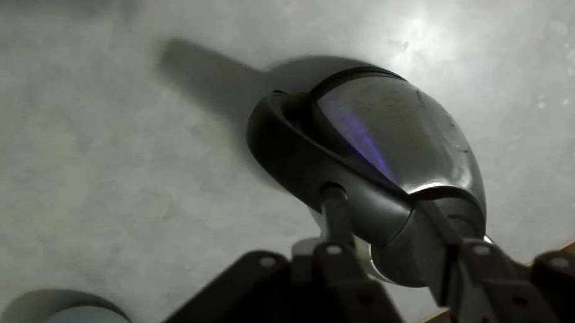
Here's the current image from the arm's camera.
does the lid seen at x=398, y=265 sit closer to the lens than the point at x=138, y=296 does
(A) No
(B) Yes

(B) Yes

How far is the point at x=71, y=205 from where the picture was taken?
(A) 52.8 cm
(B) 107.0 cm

(A) 52.8 cm

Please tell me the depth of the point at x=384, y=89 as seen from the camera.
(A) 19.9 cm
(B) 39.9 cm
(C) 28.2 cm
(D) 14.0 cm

(B) 39.9 cm

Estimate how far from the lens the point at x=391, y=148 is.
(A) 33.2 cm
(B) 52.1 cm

(A) 33.2 cm

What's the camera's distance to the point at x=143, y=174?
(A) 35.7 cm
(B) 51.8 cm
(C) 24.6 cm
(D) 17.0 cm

(B) 51.8 cm

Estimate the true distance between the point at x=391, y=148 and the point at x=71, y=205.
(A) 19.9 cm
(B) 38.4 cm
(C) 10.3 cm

(B) 38.4 cm

